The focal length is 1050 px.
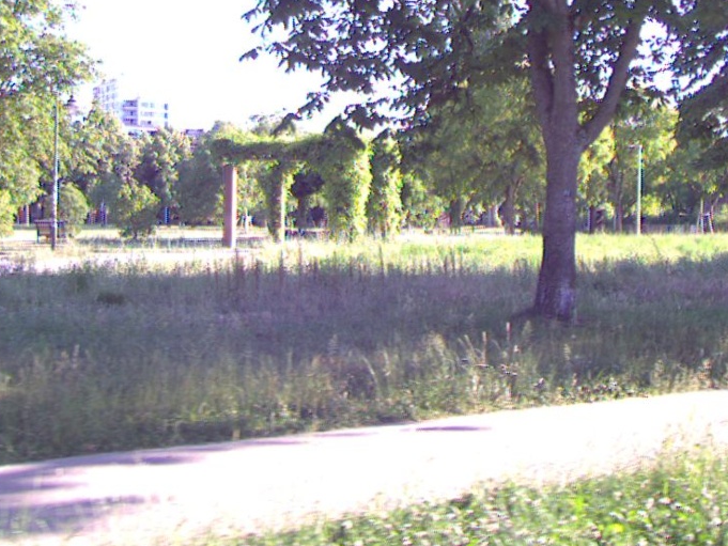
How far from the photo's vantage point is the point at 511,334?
934 centimetres

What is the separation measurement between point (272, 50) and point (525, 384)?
5890 mm

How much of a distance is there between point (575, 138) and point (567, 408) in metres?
4.43

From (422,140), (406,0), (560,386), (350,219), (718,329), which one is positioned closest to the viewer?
(560,386)

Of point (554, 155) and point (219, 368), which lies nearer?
point (219, 368)

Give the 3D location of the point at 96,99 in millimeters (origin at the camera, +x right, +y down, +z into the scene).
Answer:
(-8261, -5129, 31762)

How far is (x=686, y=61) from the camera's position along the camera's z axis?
60.1 feet

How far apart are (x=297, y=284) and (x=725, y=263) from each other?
406 inches

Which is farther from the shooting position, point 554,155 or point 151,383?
point 554,155

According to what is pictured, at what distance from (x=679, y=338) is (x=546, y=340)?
5.29ft

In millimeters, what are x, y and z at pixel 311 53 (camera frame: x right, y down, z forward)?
(-656, -2604, 12875)

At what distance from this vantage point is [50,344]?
25.4 feet

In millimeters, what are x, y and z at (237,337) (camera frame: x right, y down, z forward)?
(-1040, 499, 8581)

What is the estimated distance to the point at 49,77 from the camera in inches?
1330

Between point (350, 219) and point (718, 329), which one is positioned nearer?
point (718, 329)

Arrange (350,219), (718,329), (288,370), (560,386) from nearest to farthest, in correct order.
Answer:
(288,370), (560,386), (718,329), (350,219)

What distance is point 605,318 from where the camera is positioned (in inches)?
415

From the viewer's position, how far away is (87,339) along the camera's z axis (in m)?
8.04

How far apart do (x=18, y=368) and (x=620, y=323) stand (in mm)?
5780

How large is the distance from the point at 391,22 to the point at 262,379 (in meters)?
5.99

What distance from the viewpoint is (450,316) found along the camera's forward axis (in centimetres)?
1026

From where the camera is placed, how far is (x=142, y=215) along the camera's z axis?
53.6 m

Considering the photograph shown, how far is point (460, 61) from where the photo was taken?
531 inches
